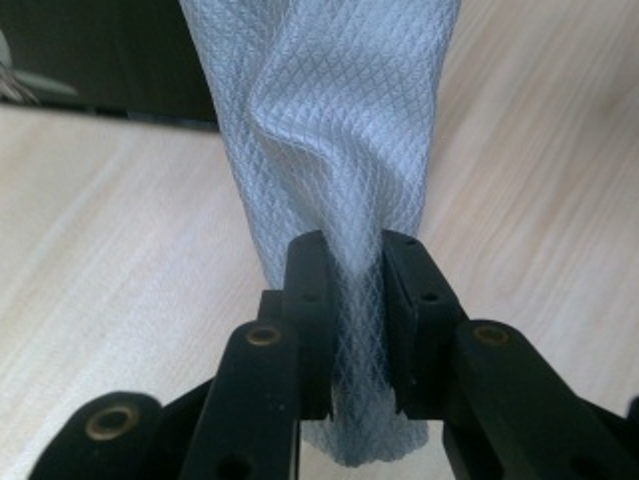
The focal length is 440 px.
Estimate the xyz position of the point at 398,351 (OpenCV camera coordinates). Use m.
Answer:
(0.015, 0.021, 0.082)

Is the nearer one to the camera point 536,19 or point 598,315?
point 598,315

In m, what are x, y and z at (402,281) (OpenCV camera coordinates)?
(0.015, 0.007, 0.079)

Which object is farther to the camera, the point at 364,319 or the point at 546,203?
the point at 546,203

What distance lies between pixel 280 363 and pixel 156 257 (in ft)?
0.377

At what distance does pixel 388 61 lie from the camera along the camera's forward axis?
0.097 meters

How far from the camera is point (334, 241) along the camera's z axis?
88 mm

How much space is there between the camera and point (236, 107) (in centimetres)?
10.1

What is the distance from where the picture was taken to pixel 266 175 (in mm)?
101

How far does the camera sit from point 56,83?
0.151 m

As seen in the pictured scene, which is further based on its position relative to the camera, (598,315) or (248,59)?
(598,315)

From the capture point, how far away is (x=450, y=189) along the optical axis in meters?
0.179

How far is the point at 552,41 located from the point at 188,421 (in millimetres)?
219

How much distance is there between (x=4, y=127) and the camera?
0.165 meters

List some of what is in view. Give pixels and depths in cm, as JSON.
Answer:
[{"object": "pale grey cloth", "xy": [336, 151], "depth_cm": 8.8}]

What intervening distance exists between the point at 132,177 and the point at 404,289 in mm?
129

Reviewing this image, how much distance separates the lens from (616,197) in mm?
187

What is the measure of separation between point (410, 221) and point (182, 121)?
0.368ft
